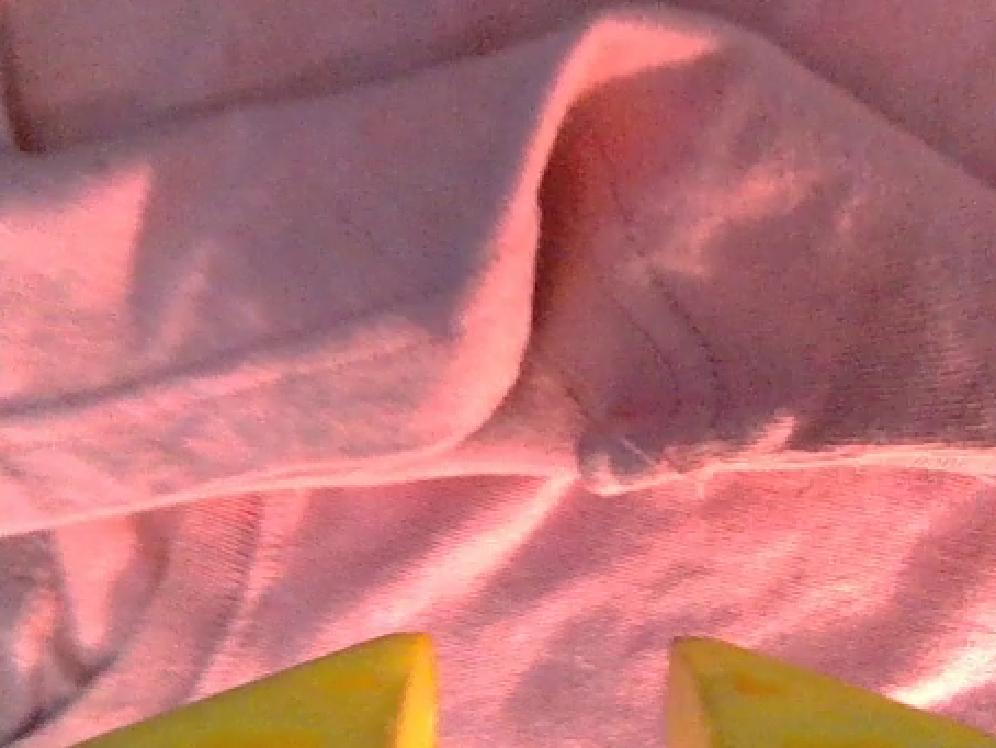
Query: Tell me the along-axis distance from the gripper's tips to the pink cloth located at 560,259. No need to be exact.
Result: 5 cm
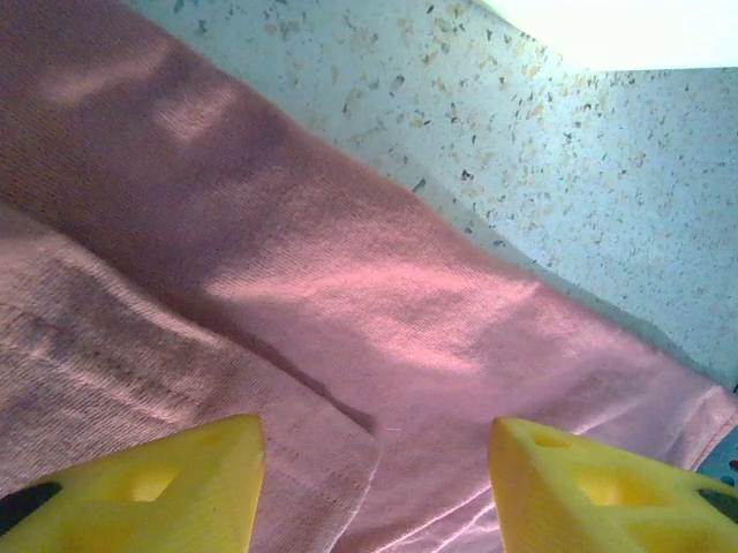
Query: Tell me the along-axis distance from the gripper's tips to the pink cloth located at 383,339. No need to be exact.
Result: 4 cm
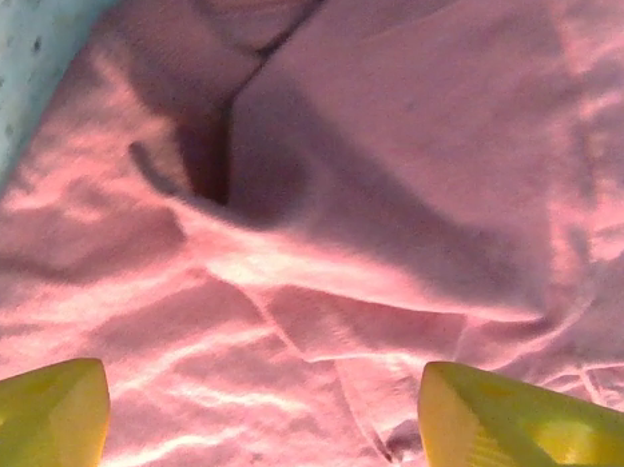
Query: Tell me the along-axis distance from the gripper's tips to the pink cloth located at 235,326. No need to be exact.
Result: 7 cm
